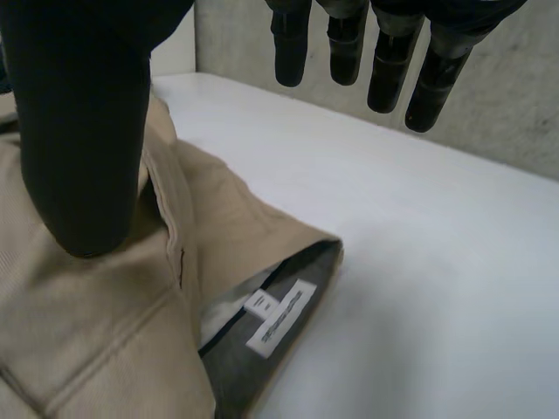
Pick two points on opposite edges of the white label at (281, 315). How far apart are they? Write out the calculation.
Physical span ≈ 1.6 cm
Opposite edges: (274, 310), (292, 324)
Span in the image = √((292 - 274)² + (324 - 310)²) = 23 px
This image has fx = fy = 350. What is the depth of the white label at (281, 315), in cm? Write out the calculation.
Distance = focal length · physical span / span in the image = 350 · 1.6 / 23 = 24.3 cm
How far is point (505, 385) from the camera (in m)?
0.22
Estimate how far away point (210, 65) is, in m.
0.90
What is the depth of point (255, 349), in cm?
21.5
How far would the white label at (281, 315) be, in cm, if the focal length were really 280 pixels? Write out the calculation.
Distance = focal length · physical span / span in the image = 280 · 1.6 / 23 = 19.5 cm
